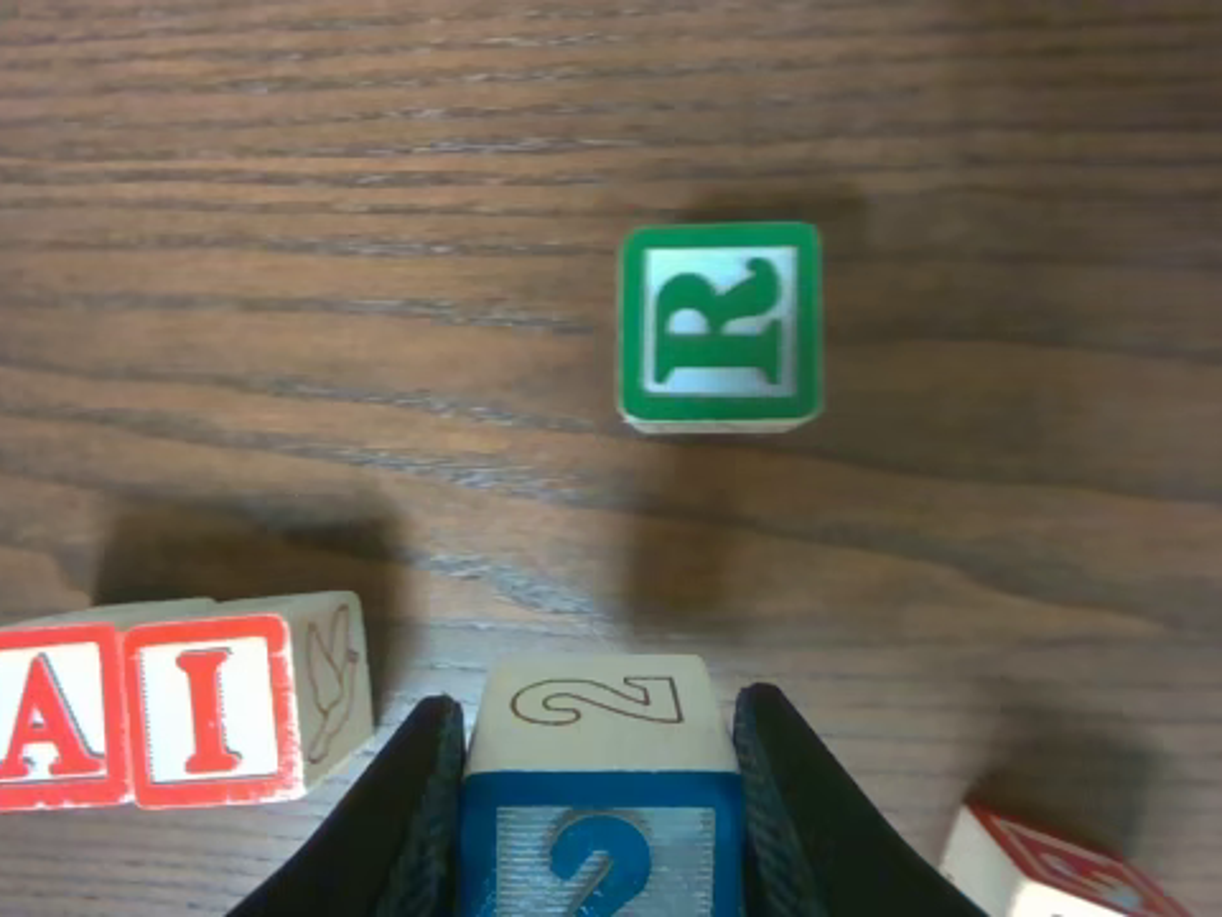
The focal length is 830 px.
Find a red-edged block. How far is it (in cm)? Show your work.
Location: (42, 686)
Endpoints: (39, 626), (50, 807)
Apparent size = sqrt((50 - 39)**2 + (807 - 626)**2) = 181 px
True size ~ 3.0 cm
Distance = focal length * true size / apparent size = 830 * 3.0 / 181 = 13.8 cm
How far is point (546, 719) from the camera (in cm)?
8.9
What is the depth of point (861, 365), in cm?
15.2
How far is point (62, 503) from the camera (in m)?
0.171
